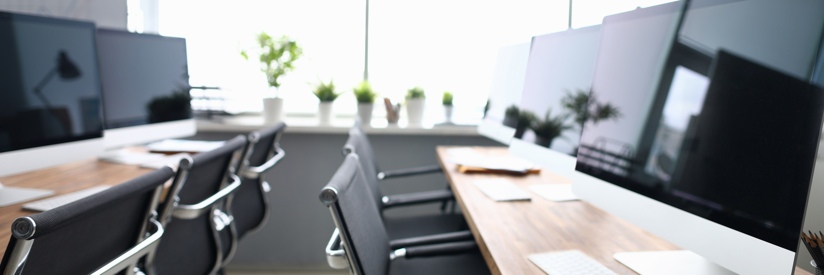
* **the white keyboard @ (63, 199) distance from lens:** 1.42 meters
* **measured depth of the computer monitor @ (552, 94):** 1.75 meters
